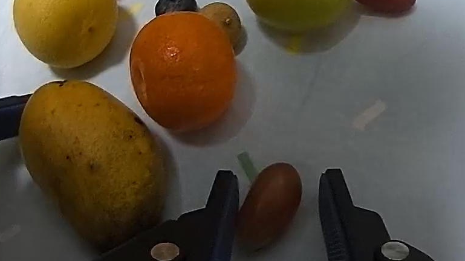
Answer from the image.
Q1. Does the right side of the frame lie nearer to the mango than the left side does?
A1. No.

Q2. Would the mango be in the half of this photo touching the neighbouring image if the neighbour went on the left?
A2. Yes.

